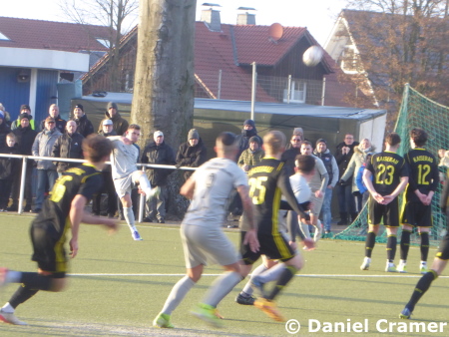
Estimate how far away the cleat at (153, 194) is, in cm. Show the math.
Endpoints: (145, 197), (160, 188)
Actual size ~ 25.6 cm
Size in the image = sqrt((160 - 145)**2 + (197 - 188)**2) = 17 px
Focal length ~ 4140 px
Depth = focal length * actual size / size in the image = 4140 * 25.6 / 17 = 6234.4 cm
